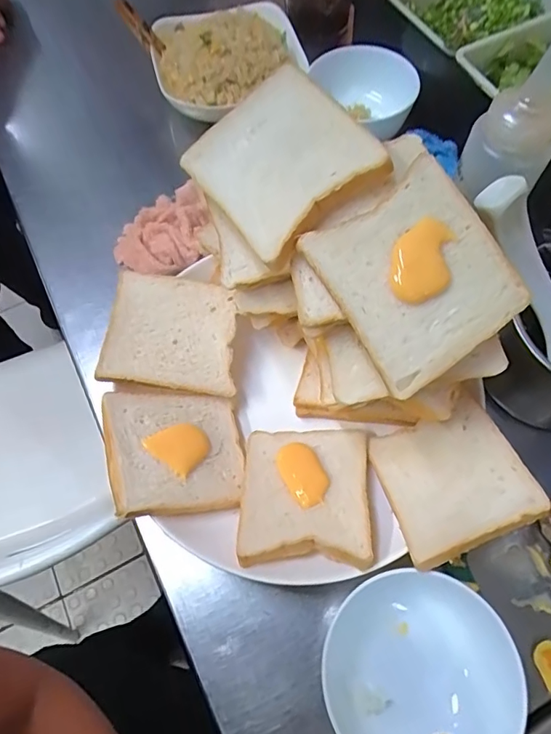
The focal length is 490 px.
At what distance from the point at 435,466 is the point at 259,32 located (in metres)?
0.433

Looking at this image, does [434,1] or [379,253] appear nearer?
[379,253]

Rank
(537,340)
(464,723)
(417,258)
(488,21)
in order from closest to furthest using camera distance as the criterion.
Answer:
(417,258) < (464,723) < (537,340) < (488,21)

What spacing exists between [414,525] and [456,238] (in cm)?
16.6

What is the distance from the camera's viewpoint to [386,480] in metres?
0.322

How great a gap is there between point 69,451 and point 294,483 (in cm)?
66.1

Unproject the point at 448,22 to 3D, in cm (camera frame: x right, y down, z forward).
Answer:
(16.3, -32.6, 46.1)

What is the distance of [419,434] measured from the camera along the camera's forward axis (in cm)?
33.2

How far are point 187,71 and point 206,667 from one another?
1.650 ft

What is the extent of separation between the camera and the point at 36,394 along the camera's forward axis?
0.841 meters

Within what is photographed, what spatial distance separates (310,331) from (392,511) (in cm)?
12.6

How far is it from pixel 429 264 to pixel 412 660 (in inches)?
9.49

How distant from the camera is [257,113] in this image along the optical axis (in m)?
0.279

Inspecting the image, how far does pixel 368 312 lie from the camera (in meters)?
0.248

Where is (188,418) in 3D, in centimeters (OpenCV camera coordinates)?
(-6.2, 3.7, 34.7)

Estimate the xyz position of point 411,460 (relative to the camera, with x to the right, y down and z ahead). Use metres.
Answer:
(0.090, 0.062, 0.323)

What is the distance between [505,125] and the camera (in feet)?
0.939

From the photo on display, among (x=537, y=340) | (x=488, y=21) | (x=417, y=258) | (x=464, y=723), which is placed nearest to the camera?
(x=417, y=258)

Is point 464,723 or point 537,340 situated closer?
point 464,723

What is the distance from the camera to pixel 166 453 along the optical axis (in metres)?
0.324

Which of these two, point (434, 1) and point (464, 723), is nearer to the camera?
point (464, 723)

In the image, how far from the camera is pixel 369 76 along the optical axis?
489 mm

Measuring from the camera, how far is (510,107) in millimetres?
282
